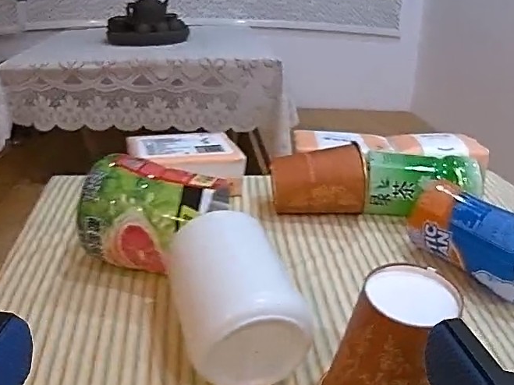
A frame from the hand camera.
### Reading across the image the way English is read, which one comes later, the white plastic cup or the blue-labelled plastic bottle at 489,241?
the blue-labelled plastic bottle

### If the white plastic cup were pushed sideways until it fit snugly against the blue-labelled plastic bottle at 489,241, which way would it travel in the photo, left or right?
right

### If this photo were flipped upside down, would the blue-labelled plastic bottle at 489,241 appear above the white plastic cup?
no

### Treating the image as a 2D array with row 0 at the bottom, is the blue-labelled plastic bottle at 489,241 in a higher-numbered row than the white plastic cup?
yes

